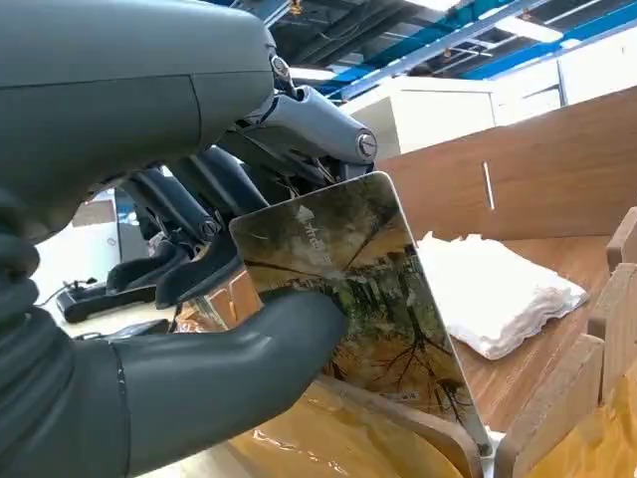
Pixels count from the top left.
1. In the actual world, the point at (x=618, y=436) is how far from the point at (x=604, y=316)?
Approx. 3 cm
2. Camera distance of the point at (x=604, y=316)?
Approx. 8 cm
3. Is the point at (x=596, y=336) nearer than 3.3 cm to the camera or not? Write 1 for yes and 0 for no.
0
